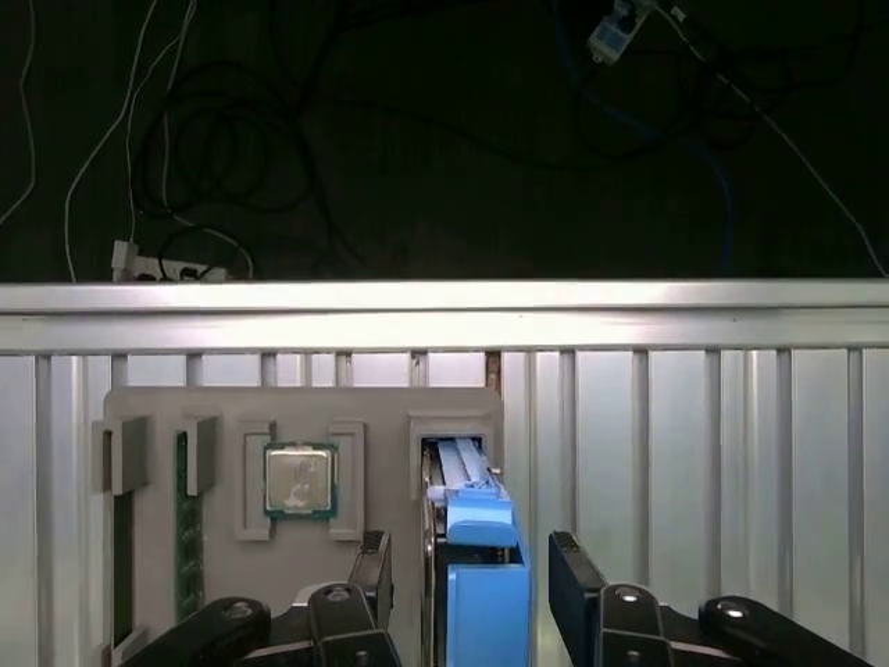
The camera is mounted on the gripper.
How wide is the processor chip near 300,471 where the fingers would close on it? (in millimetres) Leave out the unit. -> 35
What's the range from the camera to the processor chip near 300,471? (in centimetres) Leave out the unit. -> 27.2
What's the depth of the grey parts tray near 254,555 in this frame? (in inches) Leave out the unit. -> 11.1
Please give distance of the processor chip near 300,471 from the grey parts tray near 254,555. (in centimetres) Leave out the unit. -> 5.4
